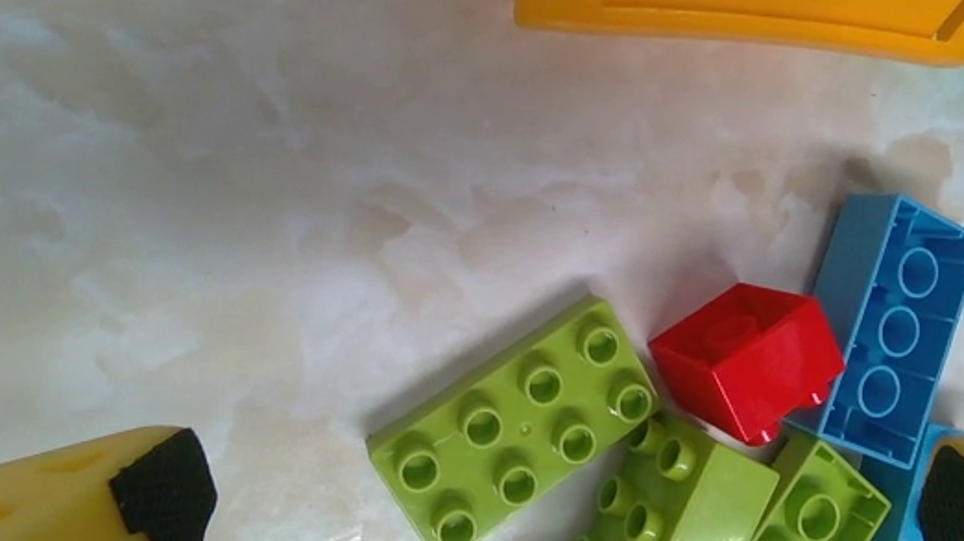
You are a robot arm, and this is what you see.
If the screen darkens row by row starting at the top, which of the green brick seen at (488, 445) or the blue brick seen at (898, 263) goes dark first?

The blue brick.

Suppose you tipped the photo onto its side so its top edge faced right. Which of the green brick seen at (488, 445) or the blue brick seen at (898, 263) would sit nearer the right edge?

The blue brick.

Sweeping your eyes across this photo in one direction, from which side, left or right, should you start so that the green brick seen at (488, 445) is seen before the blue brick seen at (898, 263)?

Left.

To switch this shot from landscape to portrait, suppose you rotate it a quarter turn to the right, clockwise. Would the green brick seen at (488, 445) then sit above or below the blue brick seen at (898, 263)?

Above.

